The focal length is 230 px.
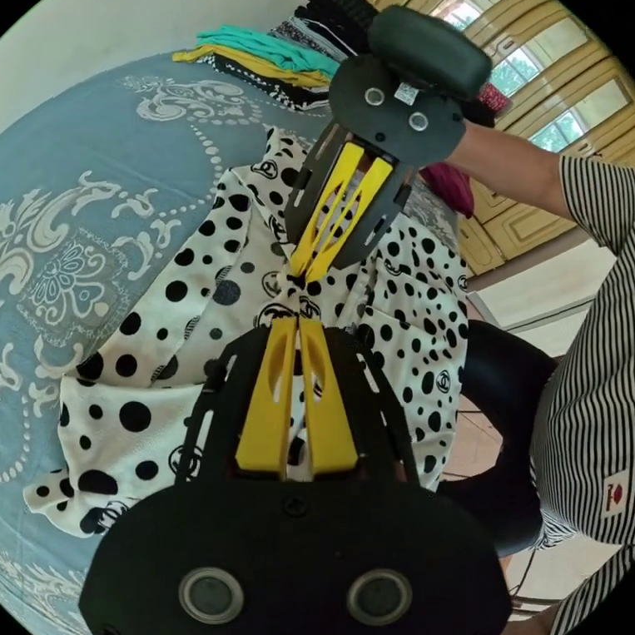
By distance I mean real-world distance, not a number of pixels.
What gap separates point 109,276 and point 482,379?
71.8 cm

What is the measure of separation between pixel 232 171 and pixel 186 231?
4.67 inches

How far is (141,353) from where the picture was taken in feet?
0.658

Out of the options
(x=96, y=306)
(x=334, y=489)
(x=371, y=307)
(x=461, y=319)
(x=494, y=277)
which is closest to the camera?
(x=334, y=489)

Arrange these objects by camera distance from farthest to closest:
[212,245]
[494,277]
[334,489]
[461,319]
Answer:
1. [494,277]
2. [461,319]
3. [212,245]
4. [334,489]

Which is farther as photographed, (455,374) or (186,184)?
(455,374)

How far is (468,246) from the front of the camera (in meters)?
1.805

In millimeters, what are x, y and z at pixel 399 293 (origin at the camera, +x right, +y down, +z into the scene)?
(143, -43, 397)

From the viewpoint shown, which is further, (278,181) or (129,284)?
(278,181)

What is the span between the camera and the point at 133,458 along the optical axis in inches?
6.20

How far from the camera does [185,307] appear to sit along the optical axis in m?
0.237

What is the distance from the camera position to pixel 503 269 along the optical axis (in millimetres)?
1802

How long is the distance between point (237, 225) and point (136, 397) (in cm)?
24.5

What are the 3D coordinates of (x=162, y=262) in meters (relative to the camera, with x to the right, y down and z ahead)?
(-0.184, -0.069, 0.241)

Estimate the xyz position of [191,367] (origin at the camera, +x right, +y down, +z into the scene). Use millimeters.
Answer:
(-133, 52, 223)

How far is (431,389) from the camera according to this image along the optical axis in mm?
364

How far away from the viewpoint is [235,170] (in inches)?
11.74

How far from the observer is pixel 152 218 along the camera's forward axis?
0.823 ft

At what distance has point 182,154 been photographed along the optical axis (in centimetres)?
30.1

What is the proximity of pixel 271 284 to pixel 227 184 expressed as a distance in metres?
0.167

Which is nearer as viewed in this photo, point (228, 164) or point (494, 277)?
point (228, 164)

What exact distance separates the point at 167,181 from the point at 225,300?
221 mm

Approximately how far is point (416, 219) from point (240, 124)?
0.469m
